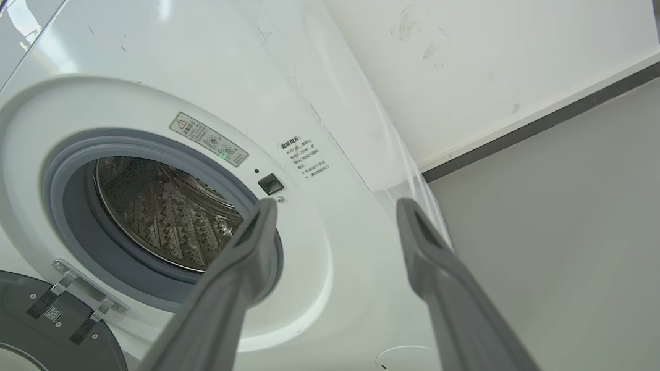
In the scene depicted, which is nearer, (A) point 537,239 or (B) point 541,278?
(B) point 541,278

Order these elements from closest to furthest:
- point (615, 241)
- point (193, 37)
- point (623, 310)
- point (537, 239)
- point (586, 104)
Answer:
point (193, 37), point (623, 310), point (615, 241), point (537, 239), point (586, 104)

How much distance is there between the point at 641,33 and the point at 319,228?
37.50 inches

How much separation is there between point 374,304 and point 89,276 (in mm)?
465

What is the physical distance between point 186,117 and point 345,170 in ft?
0.573

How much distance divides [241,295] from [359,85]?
22.10 inches

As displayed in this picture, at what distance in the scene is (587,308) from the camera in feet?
1.609

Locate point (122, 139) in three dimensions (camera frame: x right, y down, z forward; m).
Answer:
(-0.231, -0.051, 0.338)

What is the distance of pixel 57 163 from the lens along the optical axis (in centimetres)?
36.7

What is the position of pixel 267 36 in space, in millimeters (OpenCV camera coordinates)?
(-53, -125, 257)

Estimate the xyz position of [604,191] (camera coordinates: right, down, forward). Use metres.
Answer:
(0.587, 0.012, 0.630)

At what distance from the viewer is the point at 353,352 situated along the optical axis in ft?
1.667

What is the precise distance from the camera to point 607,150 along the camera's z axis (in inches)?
27.47

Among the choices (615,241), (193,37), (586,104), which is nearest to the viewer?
(193,37)

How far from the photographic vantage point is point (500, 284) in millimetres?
612

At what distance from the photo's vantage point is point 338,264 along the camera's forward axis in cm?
38.8

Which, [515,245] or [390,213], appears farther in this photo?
[515,245]

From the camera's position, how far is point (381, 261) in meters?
0.381

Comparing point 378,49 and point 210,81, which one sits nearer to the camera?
point 210,81

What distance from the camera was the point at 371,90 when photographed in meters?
0.699

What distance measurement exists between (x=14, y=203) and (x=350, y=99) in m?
0.507

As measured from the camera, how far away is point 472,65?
0.806 m

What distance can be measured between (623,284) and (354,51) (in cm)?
76.8
